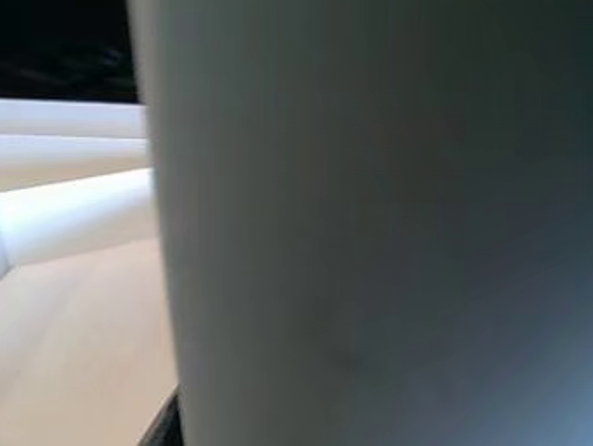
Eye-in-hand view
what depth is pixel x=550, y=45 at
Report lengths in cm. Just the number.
4.3

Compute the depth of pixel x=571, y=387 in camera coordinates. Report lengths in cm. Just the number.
5.0

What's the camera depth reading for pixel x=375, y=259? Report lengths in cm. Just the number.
4.9

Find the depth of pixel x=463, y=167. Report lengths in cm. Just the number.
4.6

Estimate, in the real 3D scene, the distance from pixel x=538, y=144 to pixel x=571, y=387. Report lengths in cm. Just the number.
1.9

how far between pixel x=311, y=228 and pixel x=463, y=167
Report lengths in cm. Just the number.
1.1

